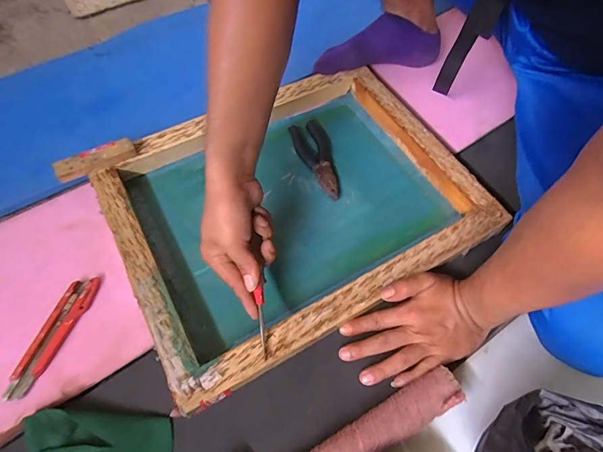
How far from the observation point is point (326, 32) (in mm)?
806

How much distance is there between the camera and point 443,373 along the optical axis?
1.413 ft

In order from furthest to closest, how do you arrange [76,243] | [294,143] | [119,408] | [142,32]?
[142,32]
[294,143]
[76,243]
[119,408]

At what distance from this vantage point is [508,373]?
464 mm

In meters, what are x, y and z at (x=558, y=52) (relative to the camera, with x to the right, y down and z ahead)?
(0.292, -0.197, 0.445)

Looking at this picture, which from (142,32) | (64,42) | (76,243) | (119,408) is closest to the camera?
(119,408)

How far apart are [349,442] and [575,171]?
1.050 ft

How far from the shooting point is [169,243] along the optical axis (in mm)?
539

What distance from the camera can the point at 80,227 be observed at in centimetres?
53.5

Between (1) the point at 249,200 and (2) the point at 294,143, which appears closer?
(1) the point at 249,200

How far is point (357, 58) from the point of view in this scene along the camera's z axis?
2.149 feet

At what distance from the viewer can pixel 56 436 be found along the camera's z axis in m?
0.402

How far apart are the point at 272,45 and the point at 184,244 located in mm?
279

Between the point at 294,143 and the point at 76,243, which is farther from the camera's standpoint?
the point at 294,143

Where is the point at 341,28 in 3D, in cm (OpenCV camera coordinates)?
(8.3, -41.1, 81.4)

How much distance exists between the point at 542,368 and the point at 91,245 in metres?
0.586

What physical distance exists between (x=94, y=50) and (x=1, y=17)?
0.252 m

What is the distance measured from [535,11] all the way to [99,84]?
65.5 cm

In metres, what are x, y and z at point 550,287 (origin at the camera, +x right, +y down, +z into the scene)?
(0.212, 0.052, 0.332)

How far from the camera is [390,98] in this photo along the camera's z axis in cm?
63.1

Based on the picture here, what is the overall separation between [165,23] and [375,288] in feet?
2.017

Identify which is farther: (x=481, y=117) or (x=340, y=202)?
(x=481, y=117)

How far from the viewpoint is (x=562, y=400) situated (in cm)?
34.8
